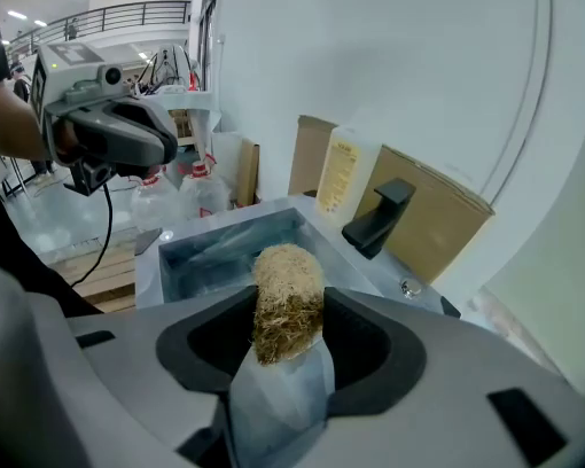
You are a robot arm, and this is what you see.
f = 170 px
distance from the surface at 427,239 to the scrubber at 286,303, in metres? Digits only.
0.366
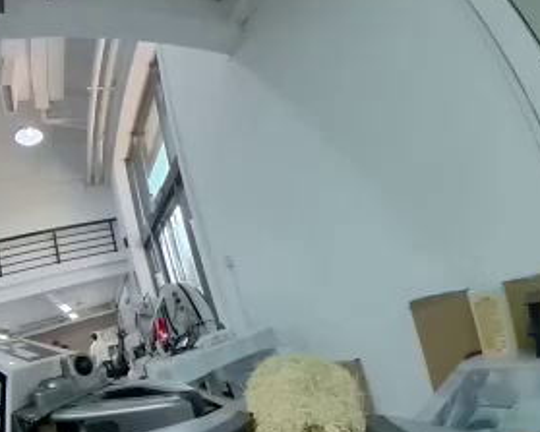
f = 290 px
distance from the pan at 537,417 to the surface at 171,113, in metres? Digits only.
3.392
